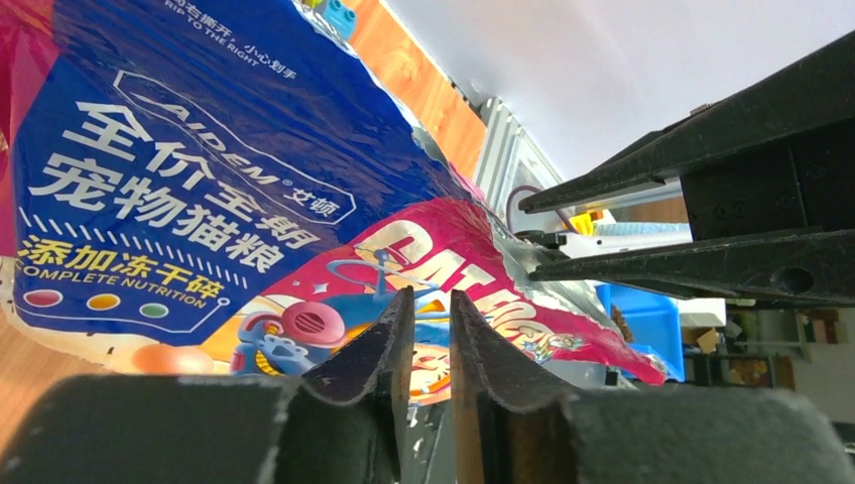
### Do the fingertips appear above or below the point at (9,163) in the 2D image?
below

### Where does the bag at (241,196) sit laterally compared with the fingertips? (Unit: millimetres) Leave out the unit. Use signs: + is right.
-67

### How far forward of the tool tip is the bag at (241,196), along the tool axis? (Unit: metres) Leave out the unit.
0.030

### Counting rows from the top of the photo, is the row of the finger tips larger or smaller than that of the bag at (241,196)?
larger

